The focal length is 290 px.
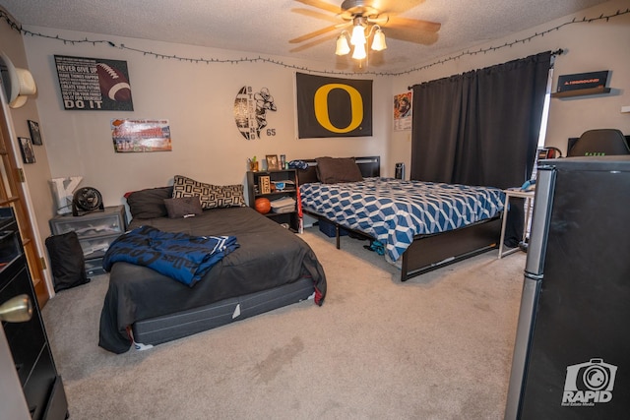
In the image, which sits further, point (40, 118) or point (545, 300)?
point (40, 118)

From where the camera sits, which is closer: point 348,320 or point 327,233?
point 348,320

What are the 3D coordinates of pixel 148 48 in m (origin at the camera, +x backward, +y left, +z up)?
(-3.23, 1.87, 1.81)

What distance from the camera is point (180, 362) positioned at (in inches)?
66.6

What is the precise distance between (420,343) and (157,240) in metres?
1.97

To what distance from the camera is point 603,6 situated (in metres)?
2.57

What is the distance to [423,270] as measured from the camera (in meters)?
2.72

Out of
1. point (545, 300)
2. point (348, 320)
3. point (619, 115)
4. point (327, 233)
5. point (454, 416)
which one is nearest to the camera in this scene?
point (545, 300)

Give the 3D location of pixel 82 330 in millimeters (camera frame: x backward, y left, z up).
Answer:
(-2014, 1625, -839)

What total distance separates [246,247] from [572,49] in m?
3.61

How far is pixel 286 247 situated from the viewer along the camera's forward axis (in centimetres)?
215

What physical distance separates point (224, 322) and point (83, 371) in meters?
0.79

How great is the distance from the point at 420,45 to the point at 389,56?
0.50 meters

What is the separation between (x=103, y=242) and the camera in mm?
2953

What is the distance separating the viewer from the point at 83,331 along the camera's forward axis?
1990 mm

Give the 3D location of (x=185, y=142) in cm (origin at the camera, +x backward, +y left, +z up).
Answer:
(-355, 159, 84)

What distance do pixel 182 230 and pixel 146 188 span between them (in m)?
1.22

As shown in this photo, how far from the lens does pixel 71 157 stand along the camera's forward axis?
3.05 metres

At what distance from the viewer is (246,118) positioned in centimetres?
385

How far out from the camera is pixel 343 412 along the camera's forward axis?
1354 mm

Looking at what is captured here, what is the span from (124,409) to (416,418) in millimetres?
1387

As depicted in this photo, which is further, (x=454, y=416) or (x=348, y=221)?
(x=348, y=221)

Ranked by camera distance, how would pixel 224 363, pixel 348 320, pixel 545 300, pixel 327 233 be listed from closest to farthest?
pixel 545 300, pixel 224 363, pixel 348 320, pixel 327 233
